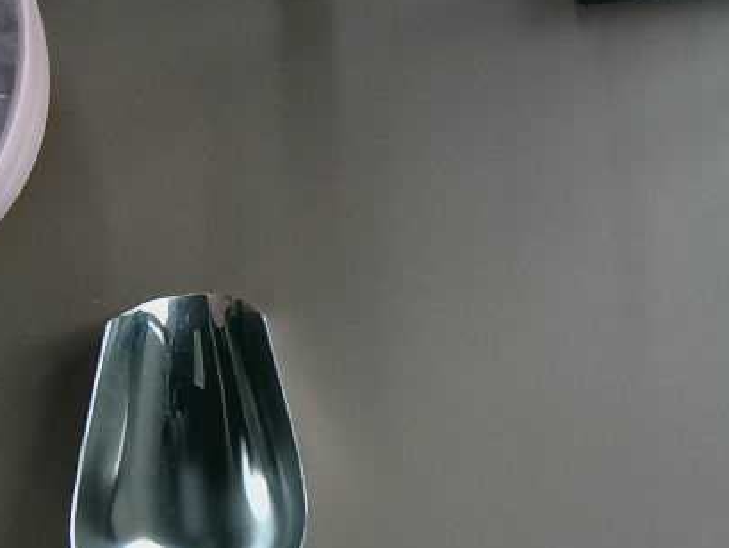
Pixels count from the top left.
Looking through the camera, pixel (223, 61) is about 39.8 centimeters away.
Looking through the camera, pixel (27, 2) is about 31.0 centimeters away.
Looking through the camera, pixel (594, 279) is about 38.6 centimeters away.
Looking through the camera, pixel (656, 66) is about 39.5 centimeters away.
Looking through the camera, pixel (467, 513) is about 37.8 centimeters away.
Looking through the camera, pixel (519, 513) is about 37.7 centimeters away.
